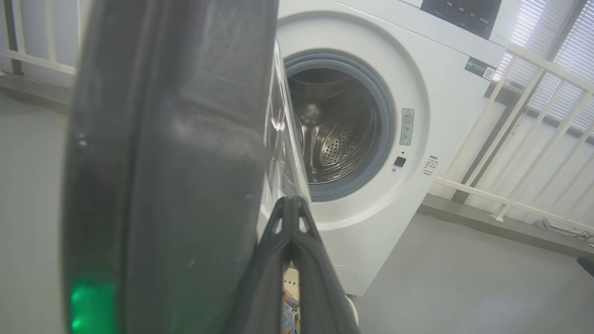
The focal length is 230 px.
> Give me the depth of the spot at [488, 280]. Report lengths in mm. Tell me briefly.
About 967 millimeters.
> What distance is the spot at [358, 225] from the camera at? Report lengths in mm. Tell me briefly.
582 millimeters from the camera.
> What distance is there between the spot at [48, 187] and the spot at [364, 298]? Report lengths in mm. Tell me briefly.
Roughly 1107 millimeters in a straight line.
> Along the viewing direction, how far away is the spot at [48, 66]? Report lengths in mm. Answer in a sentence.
The spot at [48, 66] sits about 1173 millimeters away.
